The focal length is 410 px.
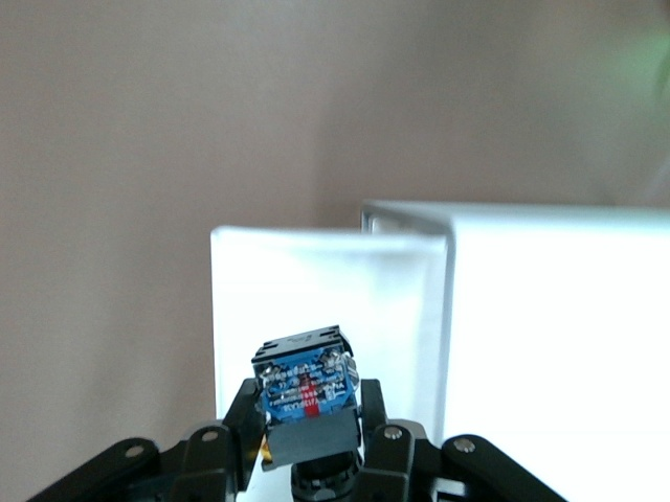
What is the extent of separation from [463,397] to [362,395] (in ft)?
0.538

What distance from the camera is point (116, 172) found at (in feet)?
1.462

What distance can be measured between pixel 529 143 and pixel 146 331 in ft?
1.692

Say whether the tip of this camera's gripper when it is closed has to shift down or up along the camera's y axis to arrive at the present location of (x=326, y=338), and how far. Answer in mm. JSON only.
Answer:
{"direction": "up", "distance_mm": 27}

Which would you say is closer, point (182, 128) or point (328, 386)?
point (328, 386)

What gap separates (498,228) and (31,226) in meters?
0.479

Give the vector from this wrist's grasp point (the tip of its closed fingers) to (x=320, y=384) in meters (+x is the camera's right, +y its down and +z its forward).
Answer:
(0.005, -0.014, -0.023)

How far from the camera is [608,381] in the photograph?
28.9 cm

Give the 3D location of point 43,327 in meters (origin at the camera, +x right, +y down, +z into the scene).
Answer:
(-0.341, 0.087, 0.466)

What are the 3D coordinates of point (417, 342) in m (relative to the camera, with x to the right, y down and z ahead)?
(0.061, 0.069, 0.310)

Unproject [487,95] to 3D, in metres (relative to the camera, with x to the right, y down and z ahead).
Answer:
(0.177, -0.186, 0.476)

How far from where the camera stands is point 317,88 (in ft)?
1.488

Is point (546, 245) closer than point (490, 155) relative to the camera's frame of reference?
Yes

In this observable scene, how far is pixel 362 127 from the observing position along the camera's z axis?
1.532ft

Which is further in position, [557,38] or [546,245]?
[557,38]

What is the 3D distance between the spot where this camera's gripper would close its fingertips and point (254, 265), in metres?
0.129

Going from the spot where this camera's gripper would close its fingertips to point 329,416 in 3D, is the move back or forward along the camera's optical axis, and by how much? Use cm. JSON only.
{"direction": "back", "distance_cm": 2.6}

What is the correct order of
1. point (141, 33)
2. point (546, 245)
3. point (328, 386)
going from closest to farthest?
point (328, 386) → point (546, 245) → point (141, 33)

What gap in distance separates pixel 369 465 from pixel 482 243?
0.191m

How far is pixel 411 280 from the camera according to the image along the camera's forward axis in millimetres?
300

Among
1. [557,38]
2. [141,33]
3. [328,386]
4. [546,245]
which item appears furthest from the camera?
[557,38]

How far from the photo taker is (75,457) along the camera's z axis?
49.9 centimetres

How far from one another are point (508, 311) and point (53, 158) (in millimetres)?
475

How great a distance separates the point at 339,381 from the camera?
0.463ft

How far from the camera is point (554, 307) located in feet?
0.890

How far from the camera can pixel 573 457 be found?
0.982 ft

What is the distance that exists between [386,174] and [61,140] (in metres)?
0.361
